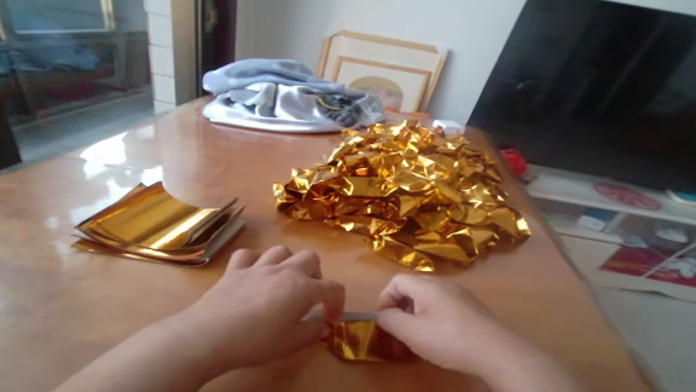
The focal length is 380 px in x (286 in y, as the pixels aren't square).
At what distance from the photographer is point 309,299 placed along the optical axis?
298mm

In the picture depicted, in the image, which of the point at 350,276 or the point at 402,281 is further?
the point at 350,276

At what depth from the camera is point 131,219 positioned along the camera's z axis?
1.422 feet

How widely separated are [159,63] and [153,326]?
5.007 feet

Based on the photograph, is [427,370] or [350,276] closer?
[427,370]

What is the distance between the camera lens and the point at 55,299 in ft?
1.157

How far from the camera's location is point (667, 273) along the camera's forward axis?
5.602 ft

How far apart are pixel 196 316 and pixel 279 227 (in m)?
0.316

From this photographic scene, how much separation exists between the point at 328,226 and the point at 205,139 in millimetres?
1240

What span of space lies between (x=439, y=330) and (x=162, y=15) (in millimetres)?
1557

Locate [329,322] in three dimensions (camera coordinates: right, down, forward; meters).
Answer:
(-0.016, 0.152, 0.354)

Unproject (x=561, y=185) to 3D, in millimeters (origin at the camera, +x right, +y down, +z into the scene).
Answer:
(810, -51, 1451)

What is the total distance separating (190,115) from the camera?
153.0cm

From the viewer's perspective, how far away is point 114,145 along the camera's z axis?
12.300 feet

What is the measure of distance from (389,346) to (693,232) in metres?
2.110

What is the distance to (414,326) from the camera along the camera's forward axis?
30.2 centimetres

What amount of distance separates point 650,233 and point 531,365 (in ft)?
6.181

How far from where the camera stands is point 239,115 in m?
0.894

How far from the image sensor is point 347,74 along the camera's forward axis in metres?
1.541

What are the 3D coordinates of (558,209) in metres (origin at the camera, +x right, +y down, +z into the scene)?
(0.890, 0.074, 1.618)
